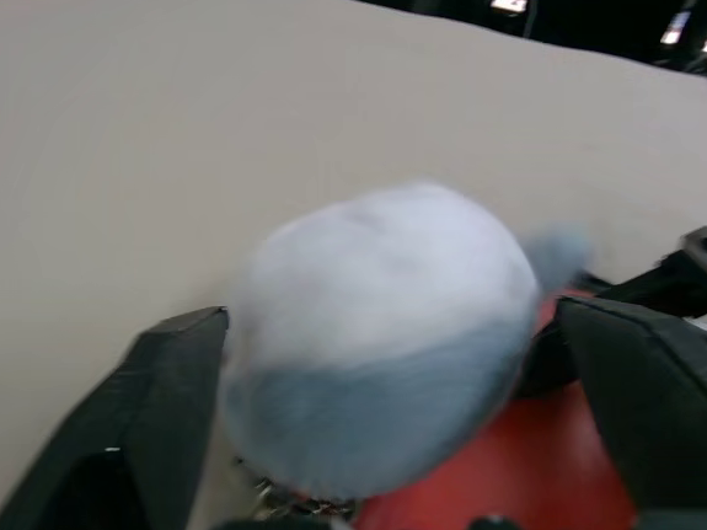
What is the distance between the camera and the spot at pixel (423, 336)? Maybe 0.10 m.
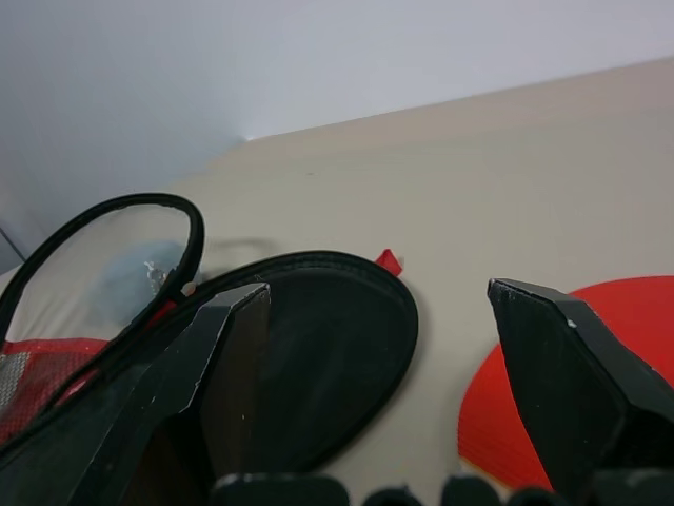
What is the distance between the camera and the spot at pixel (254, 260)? Maybe 0.35 m.
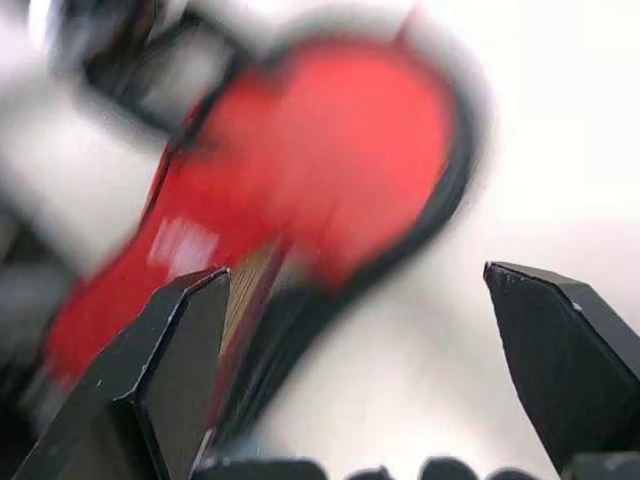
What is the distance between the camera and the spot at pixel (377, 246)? Maybe 0.21 m.
